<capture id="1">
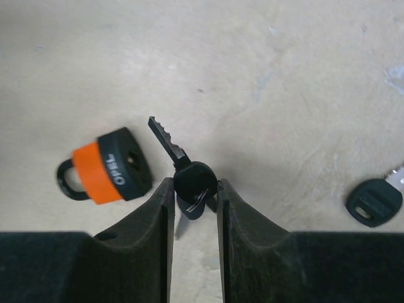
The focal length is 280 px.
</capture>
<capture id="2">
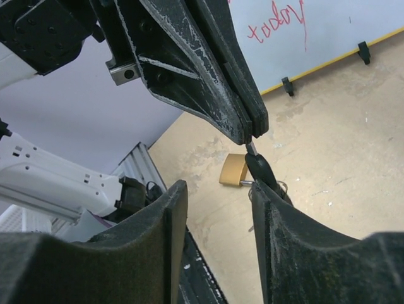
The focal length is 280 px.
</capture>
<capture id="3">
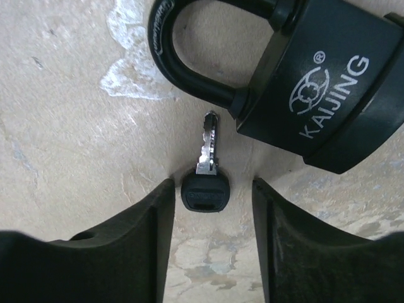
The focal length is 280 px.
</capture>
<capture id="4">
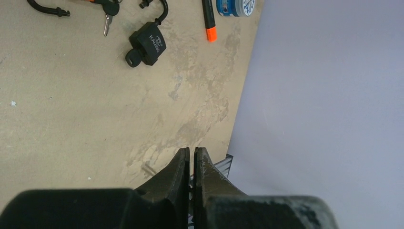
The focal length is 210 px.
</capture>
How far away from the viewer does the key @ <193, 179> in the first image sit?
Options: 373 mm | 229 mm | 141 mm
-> 141 mm
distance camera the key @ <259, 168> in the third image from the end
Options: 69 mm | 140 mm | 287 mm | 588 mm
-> 140 mm
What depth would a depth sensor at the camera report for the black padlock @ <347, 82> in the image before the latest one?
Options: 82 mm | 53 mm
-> 82 mm
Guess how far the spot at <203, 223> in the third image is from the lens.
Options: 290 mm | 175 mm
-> 175 mm
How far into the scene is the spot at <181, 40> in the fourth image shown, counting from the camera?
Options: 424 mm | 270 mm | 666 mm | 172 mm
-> 424 mm
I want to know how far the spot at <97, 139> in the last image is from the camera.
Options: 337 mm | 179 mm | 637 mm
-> 337 mm
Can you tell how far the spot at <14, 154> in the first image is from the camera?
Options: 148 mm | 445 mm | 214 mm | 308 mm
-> 214 mm
